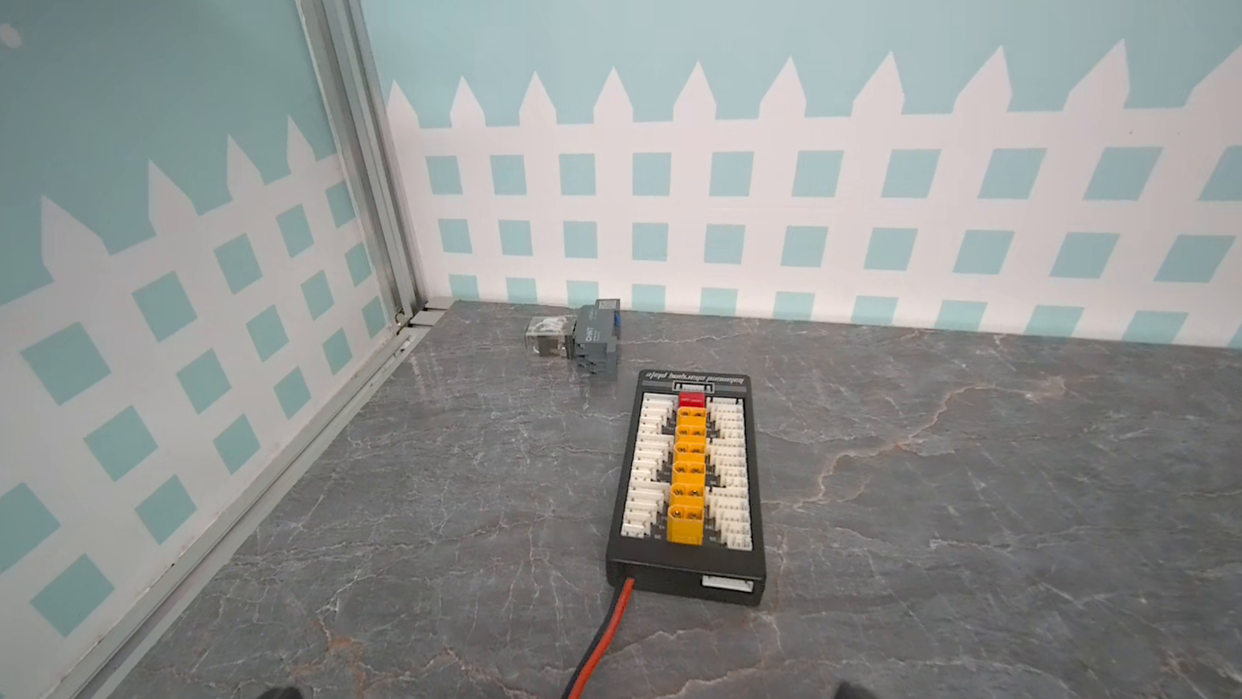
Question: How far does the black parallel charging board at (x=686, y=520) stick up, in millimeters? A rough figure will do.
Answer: 27mm

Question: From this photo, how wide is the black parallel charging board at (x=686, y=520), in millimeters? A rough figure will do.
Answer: 66mm

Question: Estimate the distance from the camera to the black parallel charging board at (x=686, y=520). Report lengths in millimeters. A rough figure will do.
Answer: 236mm

